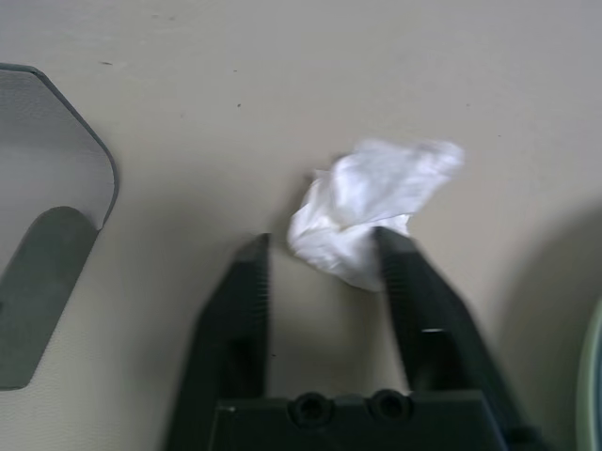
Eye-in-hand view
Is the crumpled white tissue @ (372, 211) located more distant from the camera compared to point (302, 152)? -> nope
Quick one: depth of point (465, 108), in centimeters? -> The camera is 14.8 centimeters from point (465, 108).
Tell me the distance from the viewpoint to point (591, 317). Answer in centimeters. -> About 10.7 centimeters.
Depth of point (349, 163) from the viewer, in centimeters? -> The camera is 11.8 centimeters from point (349, 163).
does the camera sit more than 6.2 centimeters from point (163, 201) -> yep
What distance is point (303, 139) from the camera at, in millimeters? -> The depth is 142 millimeters.
